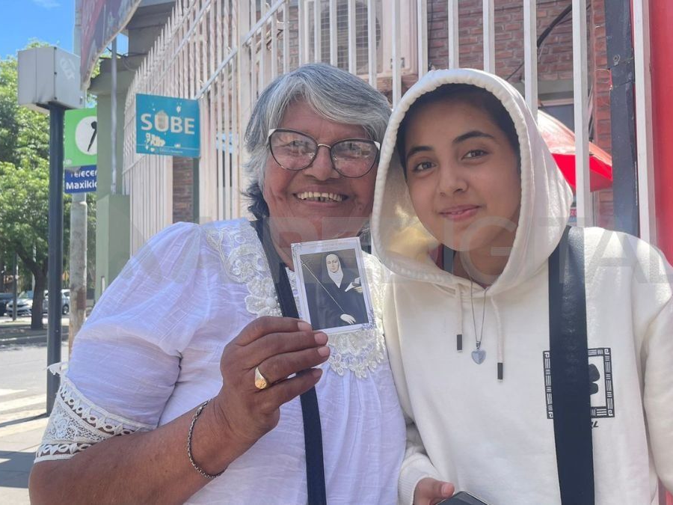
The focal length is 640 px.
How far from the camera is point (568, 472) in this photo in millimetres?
1364

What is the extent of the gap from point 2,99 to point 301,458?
25.1 metres

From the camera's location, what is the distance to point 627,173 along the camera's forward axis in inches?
80.4

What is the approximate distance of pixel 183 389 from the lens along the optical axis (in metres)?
1.55

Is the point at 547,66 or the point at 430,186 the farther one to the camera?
the point at 547,66

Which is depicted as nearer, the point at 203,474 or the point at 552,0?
the point at 203,474

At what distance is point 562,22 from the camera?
6883 millimetres

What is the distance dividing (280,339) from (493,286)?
1.91 ft

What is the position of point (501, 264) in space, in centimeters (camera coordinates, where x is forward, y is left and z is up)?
(165, -43, -3)

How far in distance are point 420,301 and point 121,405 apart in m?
0.78

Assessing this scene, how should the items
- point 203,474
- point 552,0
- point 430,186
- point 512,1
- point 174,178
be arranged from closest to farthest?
point 203,474 → point 430,186 → point 512,1 → point 552,0 → point 174,178

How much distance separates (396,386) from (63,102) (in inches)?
277

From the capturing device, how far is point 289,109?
71.4 inches

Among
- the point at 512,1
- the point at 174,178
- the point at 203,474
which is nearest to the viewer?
the point at 203,474

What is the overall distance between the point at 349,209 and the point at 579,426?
84cm

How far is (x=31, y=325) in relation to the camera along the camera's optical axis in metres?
23.7

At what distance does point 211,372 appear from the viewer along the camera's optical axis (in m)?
1.54

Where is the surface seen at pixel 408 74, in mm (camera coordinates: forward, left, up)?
(3773, -427, 1050)

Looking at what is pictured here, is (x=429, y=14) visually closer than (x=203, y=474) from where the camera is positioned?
No

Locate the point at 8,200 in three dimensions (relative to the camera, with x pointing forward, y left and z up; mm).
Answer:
(20074, 9839, 1554)

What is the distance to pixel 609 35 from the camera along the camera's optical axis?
209 centimetres

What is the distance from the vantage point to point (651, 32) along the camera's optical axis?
1970 millimetres

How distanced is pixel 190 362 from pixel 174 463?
240 millimetres
